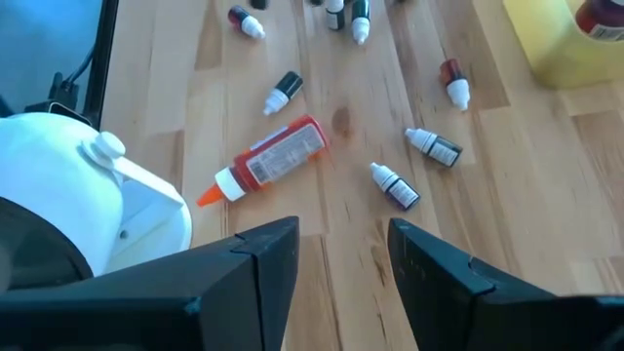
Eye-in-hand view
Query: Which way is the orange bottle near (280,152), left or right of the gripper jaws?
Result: left
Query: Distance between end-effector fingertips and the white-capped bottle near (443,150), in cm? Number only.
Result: 17.9
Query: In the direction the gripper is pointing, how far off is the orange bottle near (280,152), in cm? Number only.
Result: 15.9
